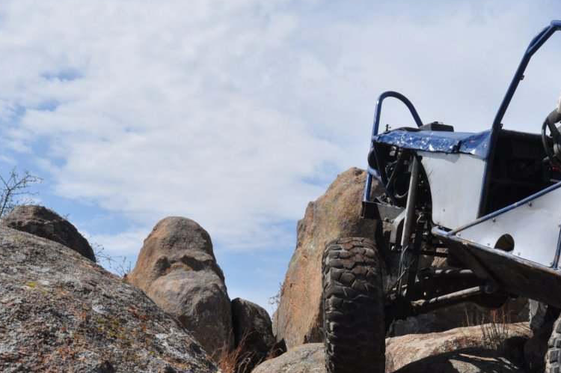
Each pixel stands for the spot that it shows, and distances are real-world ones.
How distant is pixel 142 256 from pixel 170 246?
54cm

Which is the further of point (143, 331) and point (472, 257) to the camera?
point (472, 257)

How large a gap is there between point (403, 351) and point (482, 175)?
1852mm

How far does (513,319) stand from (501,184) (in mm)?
3198

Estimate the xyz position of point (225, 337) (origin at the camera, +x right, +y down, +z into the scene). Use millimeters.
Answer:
(-672, 1845, 11122)

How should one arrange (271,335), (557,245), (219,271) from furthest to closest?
(219,271)
(271,335)
(557,245)

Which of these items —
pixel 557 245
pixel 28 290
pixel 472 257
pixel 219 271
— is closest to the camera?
pixel 28 290

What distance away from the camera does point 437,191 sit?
21.8 feet

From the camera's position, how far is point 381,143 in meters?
7.50

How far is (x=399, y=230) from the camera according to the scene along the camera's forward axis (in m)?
6.88

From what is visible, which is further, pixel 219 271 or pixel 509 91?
pixel 219 271

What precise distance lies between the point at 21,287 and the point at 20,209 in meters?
7.67

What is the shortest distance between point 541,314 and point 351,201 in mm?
4018

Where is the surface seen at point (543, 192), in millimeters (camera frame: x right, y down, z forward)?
(1606, 32, 5469)

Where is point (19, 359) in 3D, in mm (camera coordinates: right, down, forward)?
(-640, 426, 2262)

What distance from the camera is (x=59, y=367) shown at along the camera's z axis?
2270 mm

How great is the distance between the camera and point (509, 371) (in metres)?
6.07

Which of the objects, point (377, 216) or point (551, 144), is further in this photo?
point (377, 216)

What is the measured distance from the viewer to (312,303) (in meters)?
10.5

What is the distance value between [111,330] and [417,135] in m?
4.78

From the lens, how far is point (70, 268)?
2917 millimetres

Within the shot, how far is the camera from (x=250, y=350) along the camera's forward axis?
1116cm

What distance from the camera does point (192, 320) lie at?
36.2 ft
